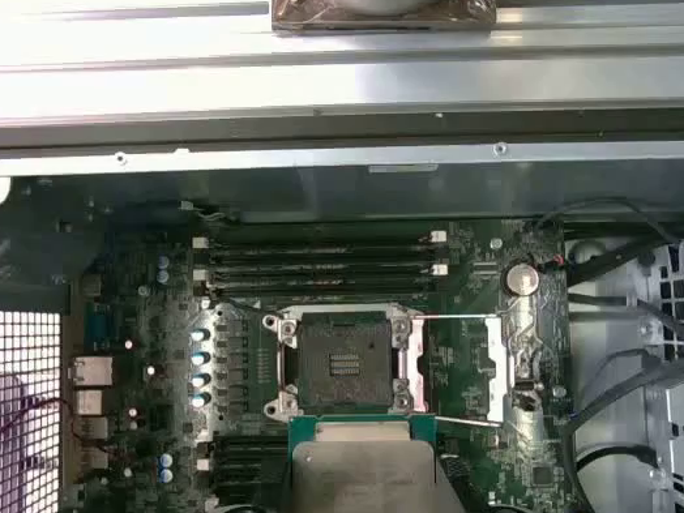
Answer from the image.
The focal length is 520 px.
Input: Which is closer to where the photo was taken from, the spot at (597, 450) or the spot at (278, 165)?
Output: The spot at (278, 165)
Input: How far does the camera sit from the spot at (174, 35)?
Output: 14.8 inches
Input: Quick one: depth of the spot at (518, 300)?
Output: 13.0 inches
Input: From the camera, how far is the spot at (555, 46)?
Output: 14.8 inches
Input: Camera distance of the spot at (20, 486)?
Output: 9.8 inches
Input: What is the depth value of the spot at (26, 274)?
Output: 9.5 inches
